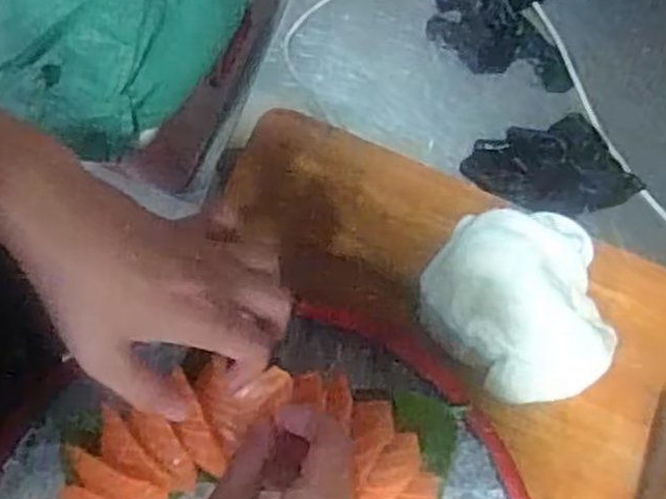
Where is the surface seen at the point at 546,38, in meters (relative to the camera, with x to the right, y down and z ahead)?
(0.161, -0.159, 0.590)

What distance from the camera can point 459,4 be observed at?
22.91 inches

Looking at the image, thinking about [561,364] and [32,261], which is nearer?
[32,261]

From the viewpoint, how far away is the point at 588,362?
0.490 metres

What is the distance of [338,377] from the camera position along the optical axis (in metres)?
0.431

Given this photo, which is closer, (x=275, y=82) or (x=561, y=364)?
(x=561, y=364)

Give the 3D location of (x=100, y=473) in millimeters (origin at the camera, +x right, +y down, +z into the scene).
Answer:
(-125, 119, 414)

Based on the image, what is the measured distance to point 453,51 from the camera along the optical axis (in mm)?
584

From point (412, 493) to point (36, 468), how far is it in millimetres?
210

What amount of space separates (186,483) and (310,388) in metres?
0.086

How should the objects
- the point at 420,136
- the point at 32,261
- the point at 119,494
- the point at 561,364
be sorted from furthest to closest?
the point at 420,136
the point at 561,364
the point at 119,494
the point at 32,261

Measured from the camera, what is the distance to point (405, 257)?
0.523 metres

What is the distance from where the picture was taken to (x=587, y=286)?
0.517 meters

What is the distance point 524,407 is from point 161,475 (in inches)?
9.25

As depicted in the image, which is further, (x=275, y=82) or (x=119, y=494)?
(x=275, y=82)

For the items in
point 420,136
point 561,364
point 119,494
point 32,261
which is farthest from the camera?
point 420,136

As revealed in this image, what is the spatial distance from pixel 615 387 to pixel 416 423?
15.8 centimetres

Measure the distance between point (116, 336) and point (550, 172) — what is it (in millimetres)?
342

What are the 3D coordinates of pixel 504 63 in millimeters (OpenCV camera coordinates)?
(128, -140, 586)

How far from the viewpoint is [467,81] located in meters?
0.584

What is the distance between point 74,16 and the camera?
0.923 meters

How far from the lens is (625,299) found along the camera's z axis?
523mm

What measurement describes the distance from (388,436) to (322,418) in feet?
0.136
